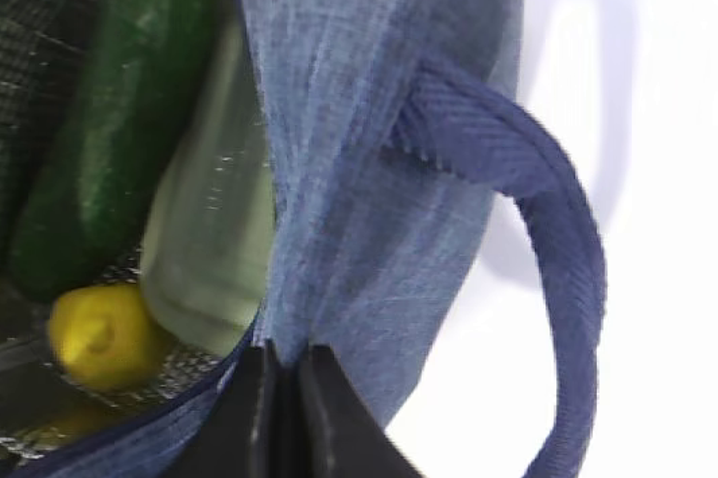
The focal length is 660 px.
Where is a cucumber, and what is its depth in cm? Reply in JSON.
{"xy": [119, 115], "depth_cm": 19.6}
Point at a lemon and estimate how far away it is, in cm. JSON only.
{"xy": [101, 337], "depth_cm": 21.5}
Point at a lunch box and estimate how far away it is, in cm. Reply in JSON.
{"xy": [209, 222], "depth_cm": 21.0}
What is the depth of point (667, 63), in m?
0.256
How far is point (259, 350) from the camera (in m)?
0.112
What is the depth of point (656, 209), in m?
0.256
